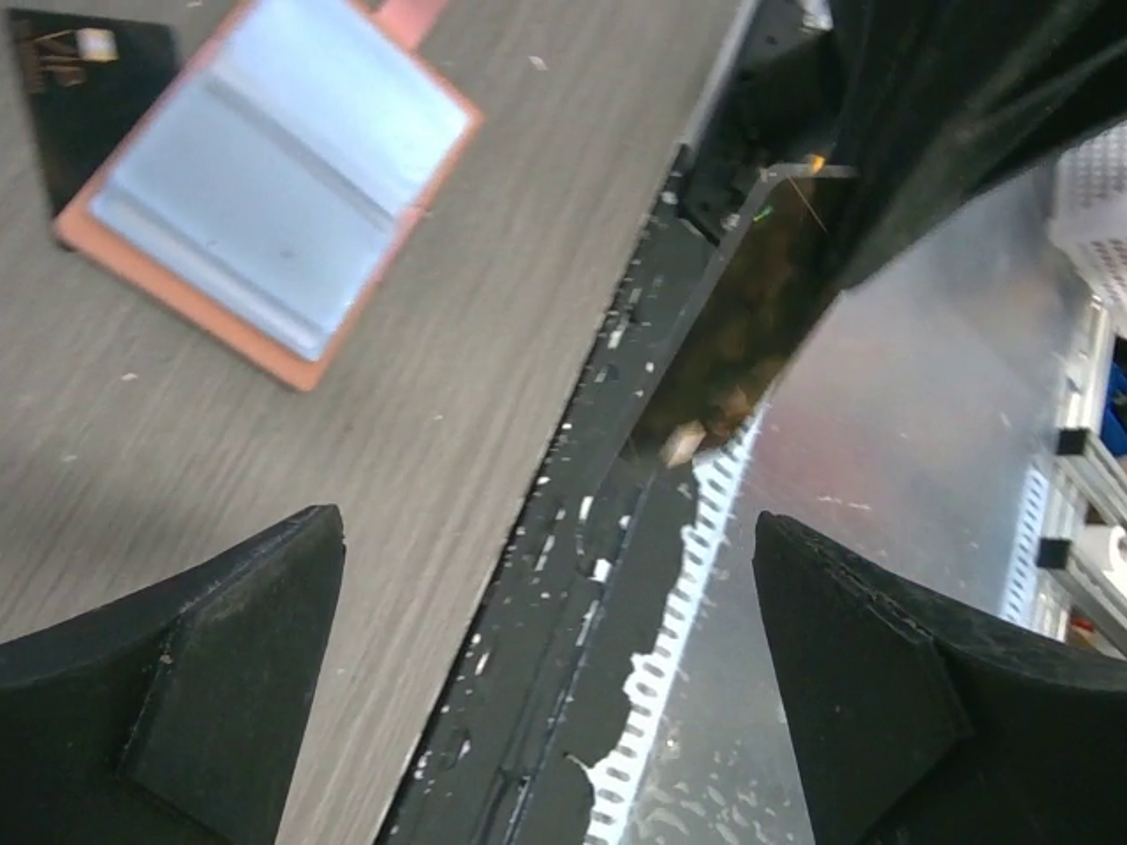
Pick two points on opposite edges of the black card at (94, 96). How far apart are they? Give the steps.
Actual size ~ 5.0 cm
Endpoints: (31, 112), (171, 77)
Size in pixels = sqrt((171 - 31)**2 + (112 - 77)**2) = 144 px
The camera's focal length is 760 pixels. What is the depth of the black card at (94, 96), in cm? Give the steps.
Distance from the camera = focal length * actual size / size in pixels = 760 * 5.0 / 144 = 26.4 cm
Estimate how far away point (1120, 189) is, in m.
0.638
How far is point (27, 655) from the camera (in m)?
0.074
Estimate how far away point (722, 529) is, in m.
0.446
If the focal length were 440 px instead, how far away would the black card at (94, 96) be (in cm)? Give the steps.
Distance from the camera = focal length * actual size / size in pixels = 440 * 5.0 / 144 = 15.3 cm
